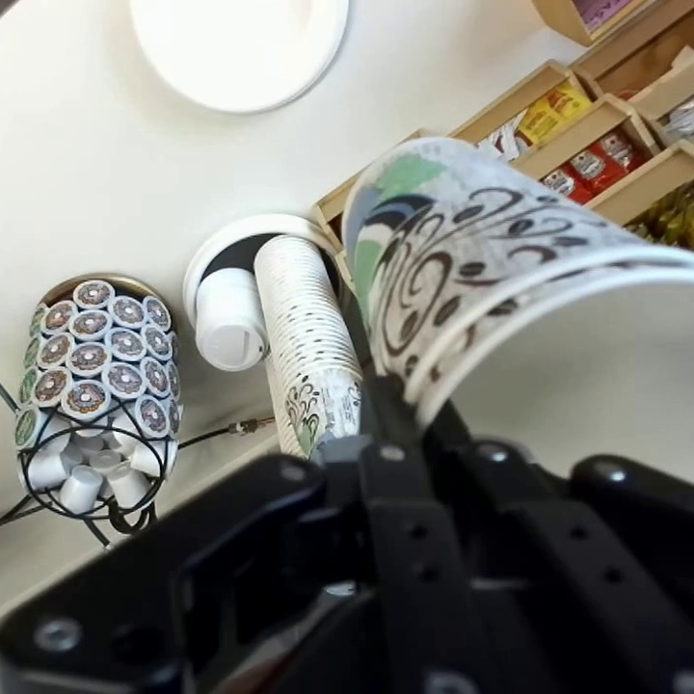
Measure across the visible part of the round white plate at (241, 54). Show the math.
Real size: about 20.7 cm
Edges: (146, 56), (333, 56)
Size in the image = 333 - 146 = 187 px
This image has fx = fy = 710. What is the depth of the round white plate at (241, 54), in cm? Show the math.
Depth = focal length * real size / size in the image = 710 * 20.7 / 187 = 78.6 cm
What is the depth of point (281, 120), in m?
0.83
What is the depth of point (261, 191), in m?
0.88
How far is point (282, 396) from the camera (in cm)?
72.5
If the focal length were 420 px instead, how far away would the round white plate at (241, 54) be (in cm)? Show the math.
Depth = focal length * real size / size in the image = 420 * 20.7 / 187 = 46.5 cm
